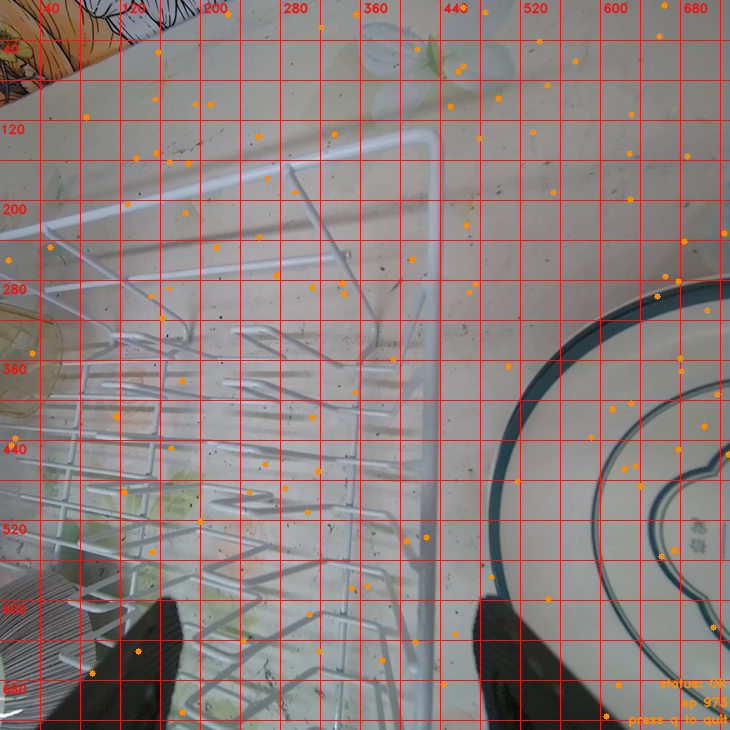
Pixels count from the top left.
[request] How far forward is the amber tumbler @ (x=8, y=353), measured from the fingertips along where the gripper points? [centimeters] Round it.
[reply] Estimated 22 centimeters.
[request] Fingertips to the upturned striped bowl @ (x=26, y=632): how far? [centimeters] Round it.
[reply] Something like 26 centimeters.
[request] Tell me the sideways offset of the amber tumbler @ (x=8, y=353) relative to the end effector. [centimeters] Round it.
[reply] 23 centimeters left, more or less.
